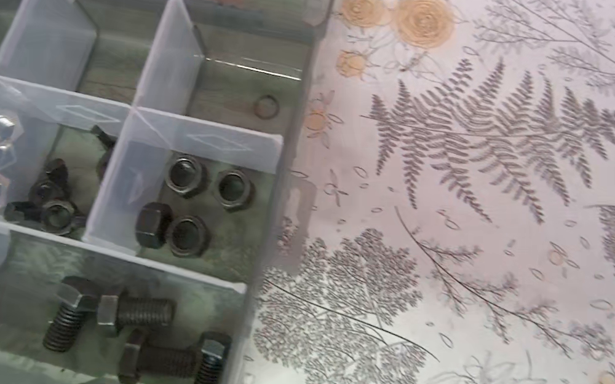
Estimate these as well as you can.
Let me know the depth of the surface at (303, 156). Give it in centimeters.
Around 25.0 centimeters
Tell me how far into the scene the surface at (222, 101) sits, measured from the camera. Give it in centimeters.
Around 26.0 centimeters
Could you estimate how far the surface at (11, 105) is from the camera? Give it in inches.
Around 8.5 inches
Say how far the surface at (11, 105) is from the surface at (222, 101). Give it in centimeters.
Around 10.9 centimeters
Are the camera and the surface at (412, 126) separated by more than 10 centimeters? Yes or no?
Yes
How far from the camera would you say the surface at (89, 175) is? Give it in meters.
Around 0.250 meters
